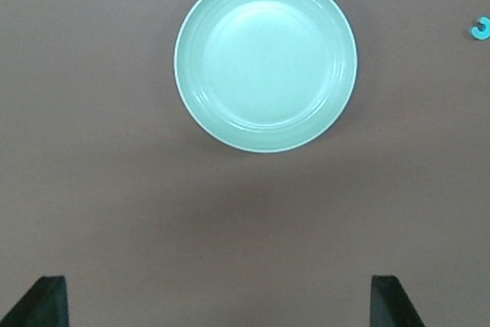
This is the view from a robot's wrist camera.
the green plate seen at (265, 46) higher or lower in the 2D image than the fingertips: Higher.
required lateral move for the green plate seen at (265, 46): Right.
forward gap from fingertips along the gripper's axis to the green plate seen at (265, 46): 41.7 cm.
